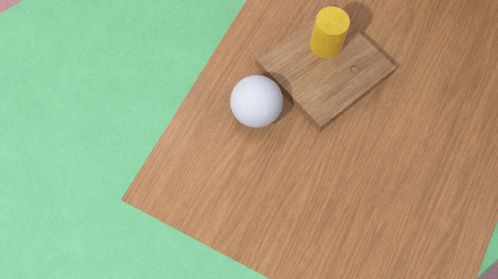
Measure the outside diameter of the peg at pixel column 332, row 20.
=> About 43 mm
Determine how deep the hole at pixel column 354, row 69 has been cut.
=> About 4 mm
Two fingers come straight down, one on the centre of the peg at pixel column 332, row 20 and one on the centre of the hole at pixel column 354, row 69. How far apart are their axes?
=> About 52 mm
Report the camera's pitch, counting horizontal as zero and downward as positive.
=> About 67°
